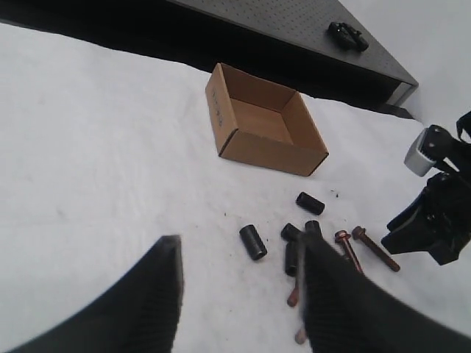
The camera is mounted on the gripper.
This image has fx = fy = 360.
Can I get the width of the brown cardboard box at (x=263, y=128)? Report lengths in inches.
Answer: It's about 7.0 in across.
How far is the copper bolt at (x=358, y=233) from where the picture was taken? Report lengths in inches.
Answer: The camera is 18.7 in from the copper bolt at (x=358, y=233).
